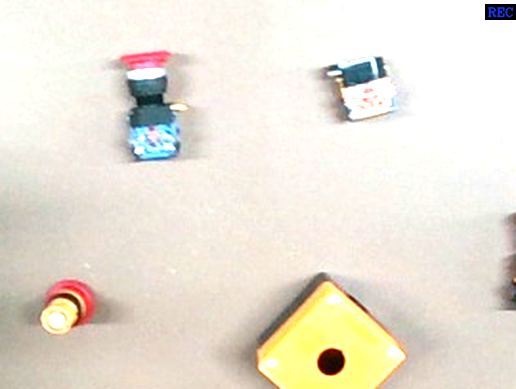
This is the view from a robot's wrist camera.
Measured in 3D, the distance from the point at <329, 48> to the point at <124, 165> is 7 in.
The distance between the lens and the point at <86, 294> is 23 in.
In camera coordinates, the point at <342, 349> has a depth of 21 in.
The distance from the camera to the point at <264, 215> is 23 in.
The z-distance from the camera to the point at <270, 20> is 22 in.
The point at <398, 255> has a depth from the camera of 23 in.
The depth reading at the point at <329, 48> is 22 in.
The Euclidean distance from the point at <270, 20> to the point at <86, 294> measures 10 in.
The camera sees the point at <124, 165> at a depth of 22 in.
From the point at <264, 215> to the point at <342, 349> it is 5 in.
